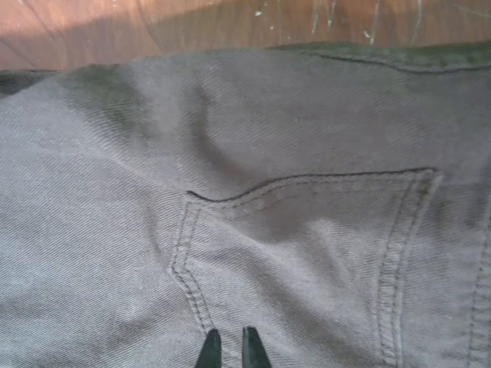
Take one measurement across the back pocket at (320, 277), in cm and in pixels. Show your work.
Physical size ≈ 11.1 cm
Opposite edges: (175, 255), (401, 290)
Apparent size = √((401 − 175)² + (290 − 255)²) = 229 px
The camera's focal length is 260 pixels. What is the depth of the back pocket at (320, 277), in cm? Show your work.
Depth = focal length × physical size / apparent size = 260 × 11.1 / 229 = 12.6 cm
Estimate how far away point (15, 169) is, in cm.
15.2
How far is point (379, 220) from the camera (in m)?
0.12
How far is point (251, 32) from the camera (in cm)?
13.5
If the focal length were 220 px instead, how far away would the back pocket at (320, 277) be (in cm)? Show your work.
Depth = focal length × physical size / apparent size = 220 × 11.1 / 229 = 10.7 cm
